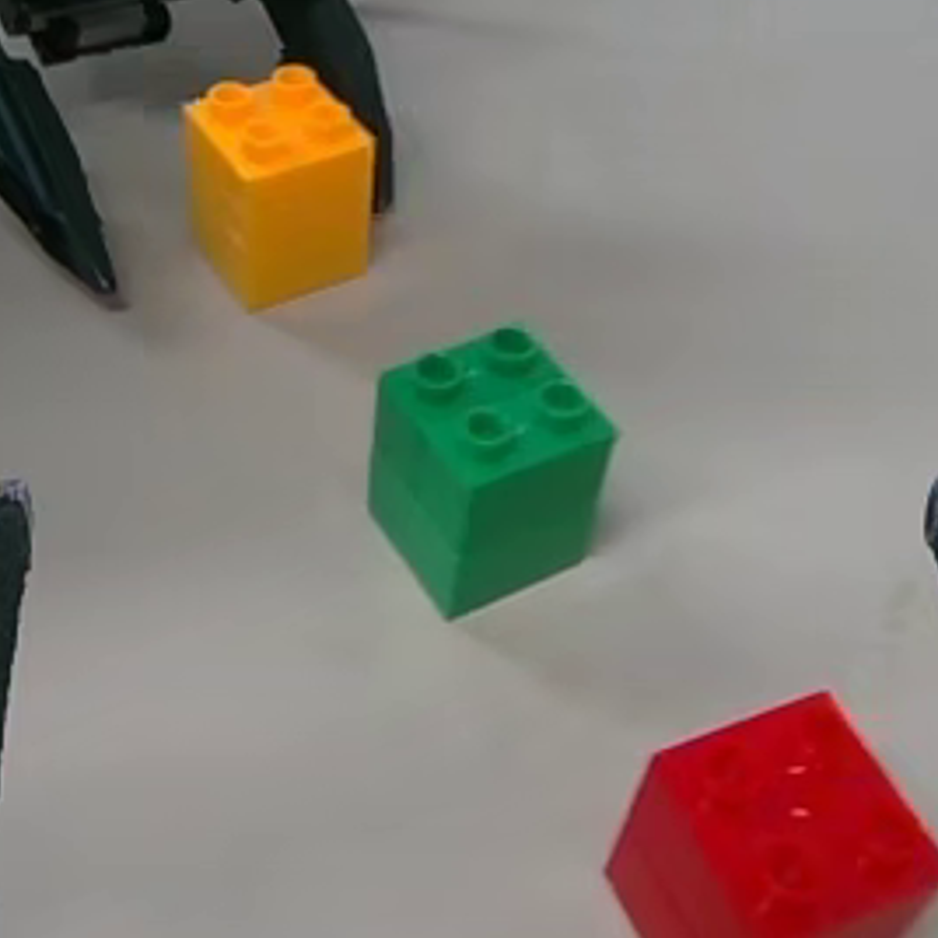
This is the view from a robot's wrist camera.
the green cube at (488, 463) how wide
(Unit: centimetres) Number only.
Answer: 4.7
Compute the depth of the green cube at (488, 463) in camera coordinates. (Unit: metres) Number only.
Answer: 0.230
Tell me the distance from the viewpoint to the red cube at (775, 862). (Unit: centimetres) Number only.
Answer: 18.2
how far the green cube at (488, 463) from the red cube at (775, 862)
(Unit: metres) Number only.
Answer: 0.077
